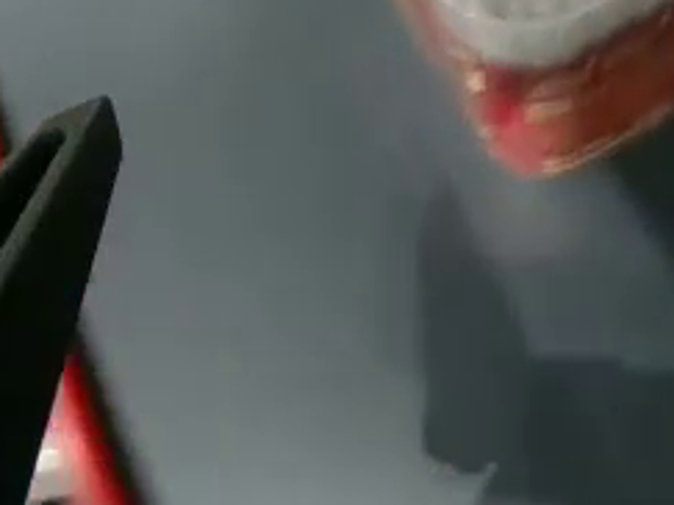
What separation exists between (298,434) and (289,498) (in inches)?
0.55

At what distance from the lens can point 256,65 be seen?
0.25 metres

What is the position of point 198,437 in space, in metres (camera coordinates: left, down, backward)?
(0.032, 0.043, -0.224)

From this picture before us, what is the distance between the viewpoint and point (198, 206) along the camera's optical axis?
240 millimetres

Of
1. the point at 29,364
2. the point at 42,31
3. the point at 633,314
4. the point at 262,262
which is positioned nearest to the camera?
the point at 29,364

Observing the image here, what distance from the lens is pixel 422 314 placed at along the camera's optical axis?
21.8 centimetres

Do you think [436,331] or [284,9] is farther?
[284,9]

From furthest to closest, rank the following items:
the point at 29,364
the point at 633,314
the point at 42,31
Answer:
the point at 42,31
the point at 633,314
the point at 29,364

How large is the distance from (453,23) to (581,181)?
0.240 ft

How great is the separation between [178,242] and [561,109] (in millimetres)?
106

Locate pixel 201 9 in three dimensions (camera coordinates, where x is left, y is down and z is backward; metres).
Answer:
(0.038, -0.069, -0.258)

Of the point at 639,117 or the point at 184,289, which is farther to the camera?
the point at 184,289

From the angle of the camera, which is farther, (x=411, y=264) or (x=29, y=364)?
(x=411, y=264)

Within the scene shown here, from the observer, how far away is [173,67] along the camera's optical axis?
0.835ft

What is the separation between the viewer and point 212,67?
251 millimetres

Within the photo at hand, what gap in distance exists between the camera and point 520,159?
0.21 meters

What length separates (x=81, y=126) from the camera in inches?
4.72

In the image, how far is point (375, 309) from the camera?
0.725ft

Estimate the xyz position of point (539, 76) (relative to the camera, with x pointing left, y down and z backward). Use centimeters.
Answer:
(-3.7, -3.2, -16.2)

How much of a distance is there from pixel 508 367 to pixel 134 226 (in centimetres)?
10.3

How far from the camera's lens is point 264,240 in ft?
0.77

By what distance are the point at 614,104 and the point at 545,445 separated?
76mm

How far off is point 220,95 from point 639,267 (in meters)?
0.12
